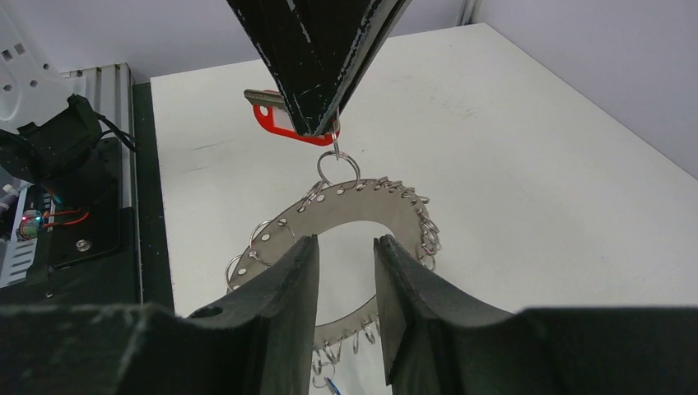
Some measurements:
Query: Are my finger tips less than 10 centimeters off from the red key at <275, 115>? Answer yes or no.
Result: yes
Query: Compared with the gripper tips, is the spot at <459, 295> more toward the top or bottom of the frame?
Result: bottom
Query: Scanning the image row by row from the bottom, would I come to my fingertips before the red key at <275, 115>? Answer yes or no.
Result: yes
